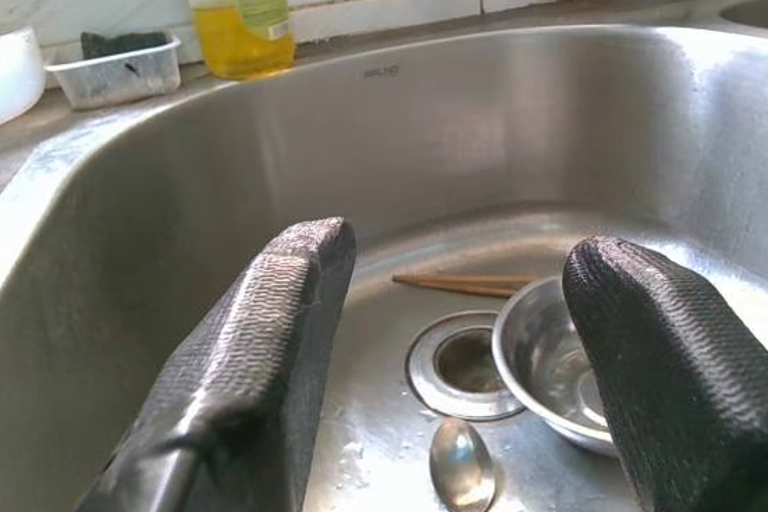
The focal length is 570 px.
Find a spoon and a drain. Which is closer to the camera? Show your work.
Spoon: pixel (462, 464), depth ≈ 31.5 cm
Drain: pixel (465, 365), depth ≈ 41.1 cm
Compare the depths: 31.5 < 41.1
Closer to the camera: spoon
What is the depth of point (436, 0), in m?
0.505
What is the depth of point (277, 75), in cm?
42.1
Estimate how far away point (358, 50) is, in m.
0.453
